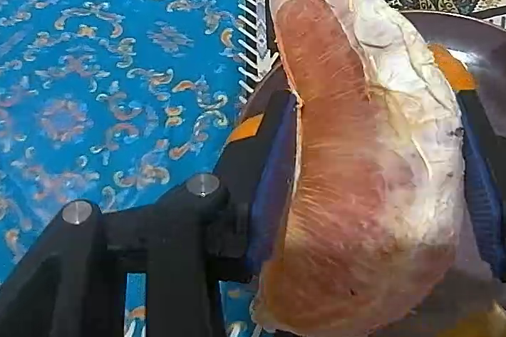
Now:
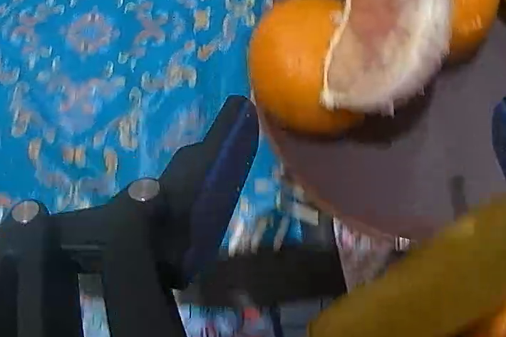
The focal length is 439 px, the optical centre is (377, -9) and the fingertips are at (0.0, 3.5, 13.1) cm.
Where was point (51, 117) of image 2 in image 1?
[27, 206]
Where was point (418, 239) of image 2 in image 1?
out of view
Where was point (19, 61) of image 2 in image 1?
out of view
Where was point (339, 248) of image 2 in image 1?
out of view
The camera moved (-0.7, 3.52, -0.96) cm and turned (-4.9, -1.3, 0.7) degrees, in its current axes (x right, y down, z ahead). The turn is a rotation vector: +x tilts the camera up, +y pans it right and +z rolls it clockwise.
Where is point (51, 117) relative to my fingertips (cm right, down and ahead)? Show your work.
In image 1: (27, 206)
Lens distortion: too large to triangulate
Depth by eye ≈ 17.8 cm
Right of the camera ≈ -17.3 cm
Down from the camera ≈ 6.7 cm
Offset = (right, down, depth) - fingertips = (-17.3, 6.7, 17.8) - (0.0, 3.5, 13.1) = (-17.3, 3.2, 4.7) cm
Between the fingers? no
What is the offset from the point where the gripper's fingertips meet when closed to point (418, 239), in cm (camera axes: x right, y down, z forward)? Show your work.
In image 1: out of view, so can't triangulate
Depth by eye ≈ 15.9 cm
Right of the camera ≈ 1.7 cm
Down from the camera ≈ 10.2 cm
Offset = (right, down, depth) - fingertips = (1.7, 10.2, 15.9) - (0.0, 3.5, 13.1) = (1.7, 6.7, 2.8) cm
Between the fingers? no
